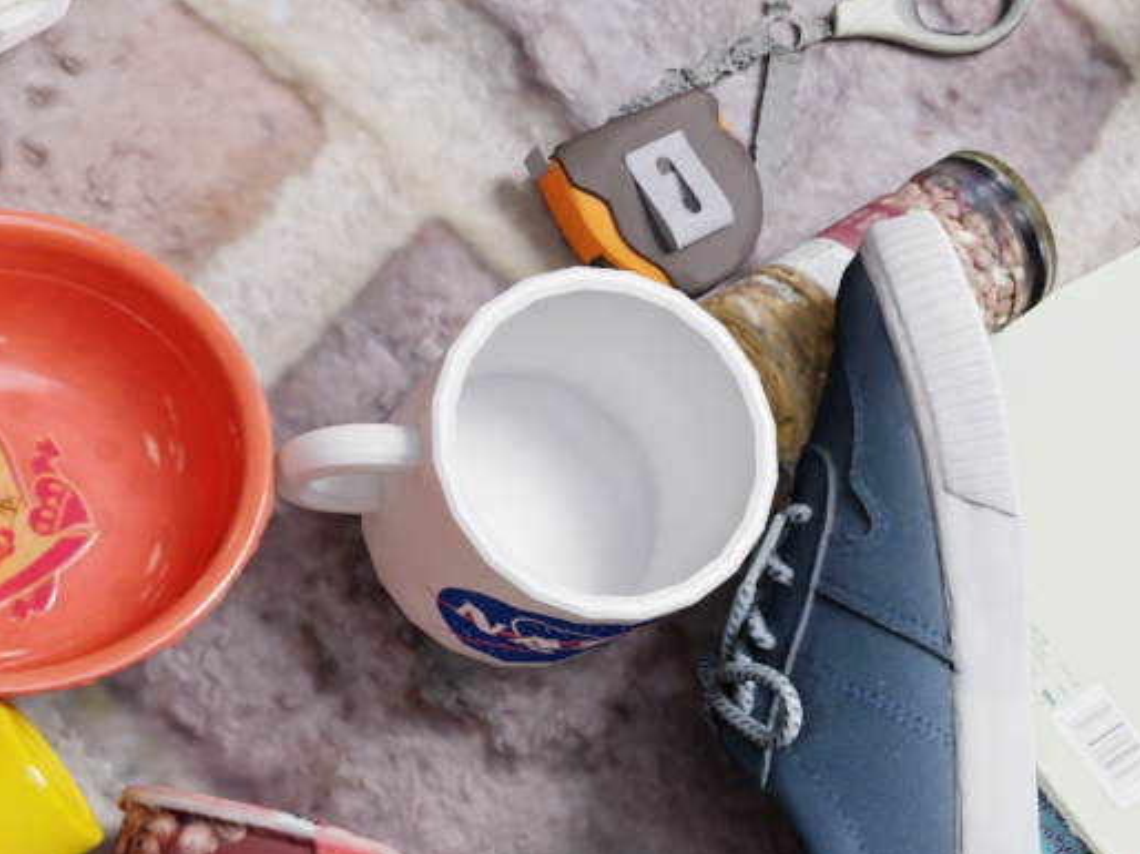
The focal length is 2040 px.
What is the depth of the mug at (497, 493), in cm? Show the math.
Endpoints: (388, 595), (740, 351)
Physical size ≈ 11.5 cm
Size in pixels = √((740 − 388)² + (595 − 351)²) = 428 px
Distance from the camera = focal length × physical size ÷ size in pixels = 2040 × 11.5 ÷ 428 = 54.8 cm
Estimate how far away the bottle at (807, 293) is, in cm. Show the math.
Endpoints: (756, 374), (1043, 209)
Physical size ≈ 10.1 cm
Size in pixels = √((1043 − 756)² + (374 − 209)²) = 331 px
Distance from the camera = focal length × physical size ÷ size in pixels = 2040 × 10.1 ÷ 331 = 62.2 cm
